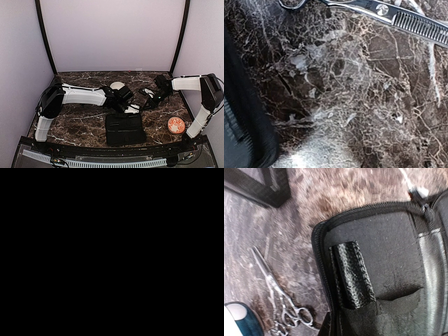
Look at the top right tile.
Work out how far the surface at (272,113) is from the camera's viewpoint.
15.5 cm
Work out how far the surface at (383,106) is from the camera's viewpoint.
13.7 cm
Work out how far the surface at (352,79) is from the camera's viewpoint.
14.3 cm
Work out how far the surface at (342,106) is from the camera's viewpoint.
14.3 cm
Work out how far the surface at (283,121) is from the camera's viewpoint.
15.2 cm
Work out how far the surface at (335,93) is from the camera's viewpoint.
14.5 cm
